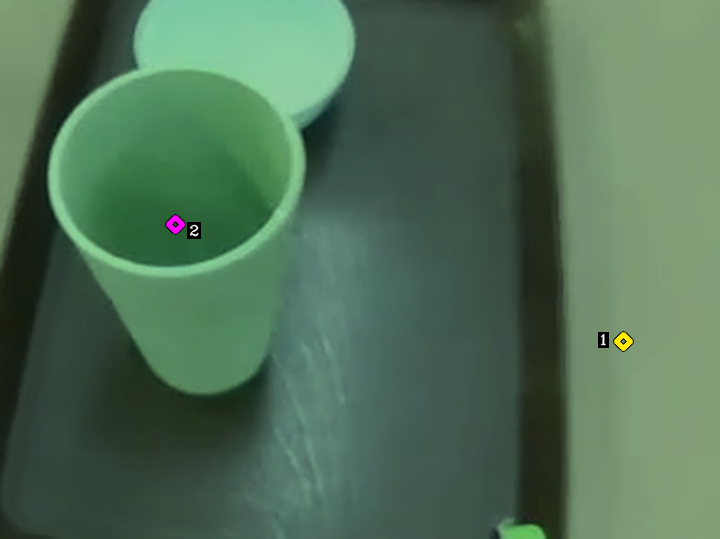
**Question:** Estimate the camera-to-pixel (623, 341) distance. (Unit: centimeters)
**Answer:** Maybe 46.5 cm.

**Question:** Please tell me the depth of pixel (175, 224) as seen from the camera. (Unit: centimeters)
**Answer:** Pixel (175, 224) sits about 38.5 cm away.

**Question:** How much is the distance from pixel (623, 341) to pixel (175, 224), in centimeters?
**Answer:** I get 24.4 cm.

